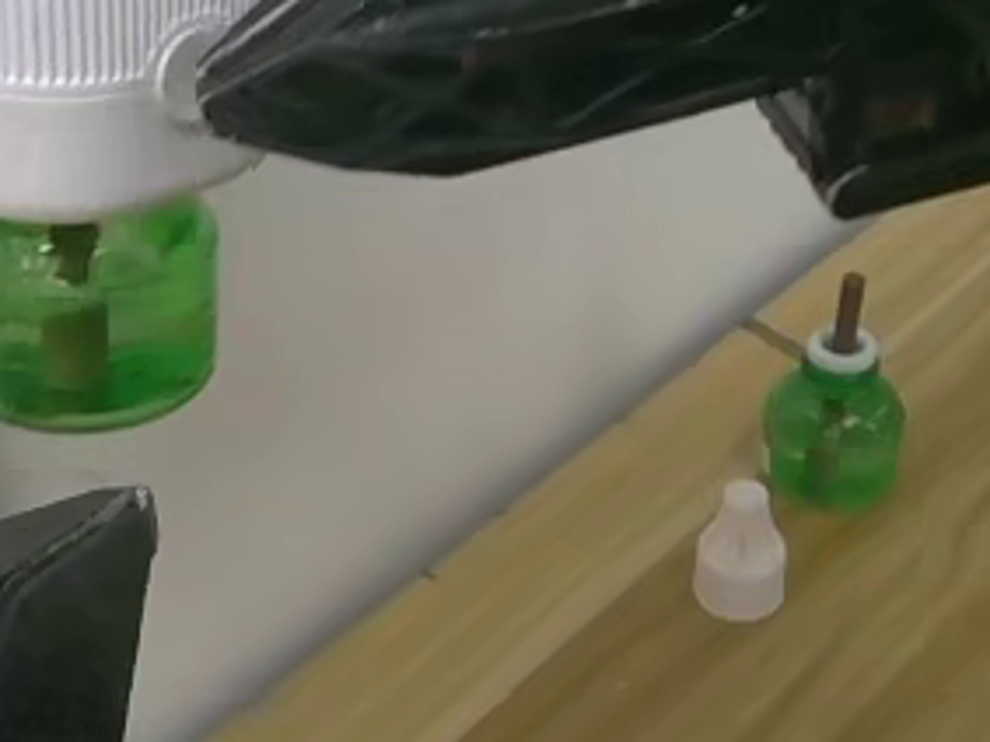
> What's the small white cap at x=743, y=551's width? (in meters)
Approximately 0.026 m.
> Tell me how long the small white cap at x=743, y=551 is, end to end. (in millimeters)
Approximately 43 mm.
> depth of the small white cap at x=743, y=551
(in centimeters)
Approximately 41.6 cm.
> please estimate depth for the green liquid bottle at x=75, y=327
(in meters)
Approximately 0.196 m.
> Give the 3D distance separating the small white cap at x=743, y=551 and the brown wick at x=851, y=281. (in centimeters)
Approximately 9.7 cm.
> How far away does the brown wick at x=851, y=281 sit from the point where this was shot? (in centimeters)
Approximately 44.3 cm.
